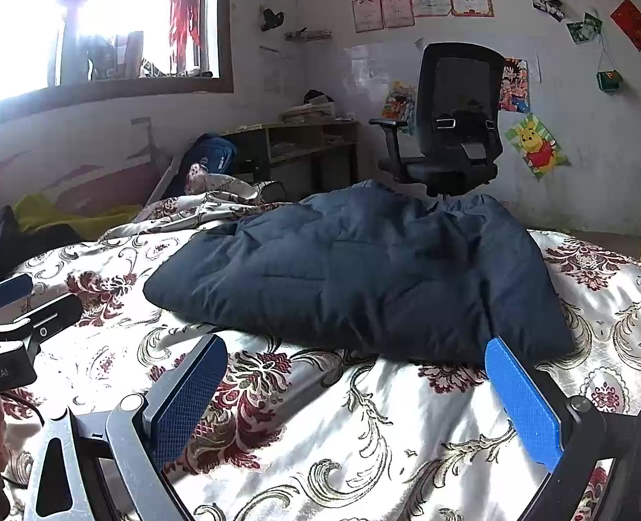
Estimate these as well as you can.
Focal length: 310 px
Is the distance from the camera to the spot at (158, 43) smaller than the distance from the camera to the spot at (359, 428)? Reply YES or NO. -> NO.
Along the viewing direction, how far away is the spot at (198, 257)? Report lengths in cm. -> 40.1 centimetres or so.
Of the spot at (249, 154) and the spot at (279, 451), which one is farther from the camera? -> It's the spot at (249, 154).
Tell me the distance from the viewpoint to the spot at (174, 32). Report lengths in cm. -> Roughly 102.0 centimetres from the viewpoint.
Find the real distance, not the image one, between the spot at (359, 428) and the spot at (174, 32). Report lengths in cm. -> Somewhere around 161.5 centimetres.
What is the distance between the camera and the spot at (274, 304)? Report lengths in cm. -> Approximately 32.4 centimetres.
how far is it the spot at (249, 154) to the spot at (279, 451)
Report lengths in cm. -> I'd say 106.9 centimetres.
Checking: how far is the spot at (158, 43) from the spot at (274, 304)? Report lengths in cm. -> Looks like 138.5 centimetres.
